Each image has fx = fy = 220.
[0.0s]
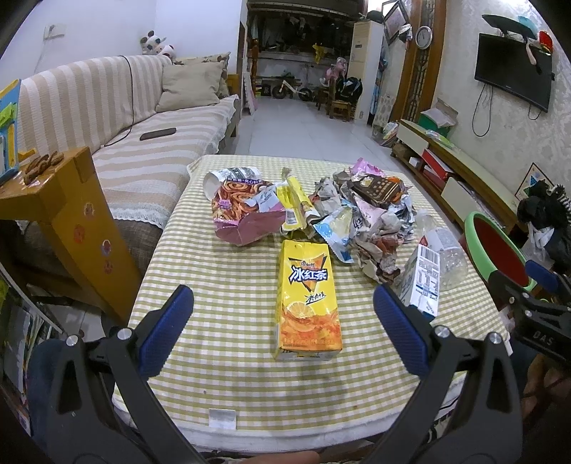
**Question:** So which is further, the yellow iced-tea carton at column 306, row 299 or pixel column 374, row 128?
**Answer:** Pixel column 374, row 128 is further away.

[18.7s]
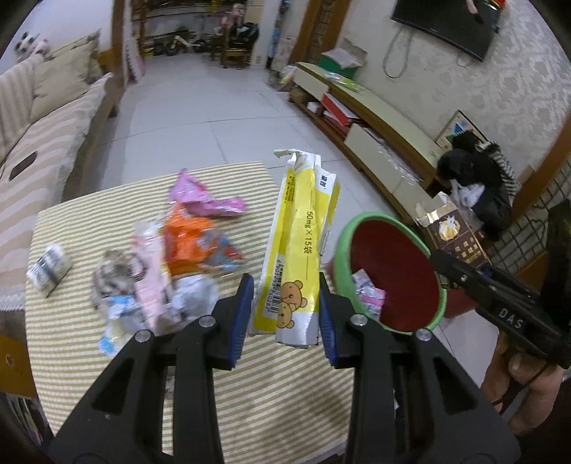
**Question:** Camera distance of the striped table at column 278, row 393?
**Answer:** 0.211 m from the camera.

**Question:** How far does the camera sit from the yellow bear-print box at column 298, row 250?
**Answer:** That's 0.109 m.

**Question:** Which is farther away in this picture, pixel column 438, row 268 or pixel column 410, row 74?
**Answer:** That would be pixel column 410, row 74.

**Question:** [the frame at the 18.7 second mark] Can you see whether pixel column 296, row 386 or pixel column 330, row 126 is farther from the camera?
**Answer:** Pixel column 330, row 126 is further away.

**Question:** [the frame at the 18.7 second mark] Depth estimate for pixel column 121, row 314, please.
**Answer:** Roughly 0.176 m.

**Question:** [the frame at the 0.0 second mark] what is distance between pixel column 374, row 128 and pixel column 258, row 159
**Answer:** It's about 2.282 m.

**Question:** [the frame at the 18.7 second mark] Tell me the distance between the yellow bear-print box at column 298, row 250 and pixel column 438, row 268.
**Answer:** 0.123 m or so.

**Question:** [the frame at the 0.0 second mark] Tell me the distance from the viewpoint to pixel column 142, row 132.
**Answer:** Estimated at 0.819 m.

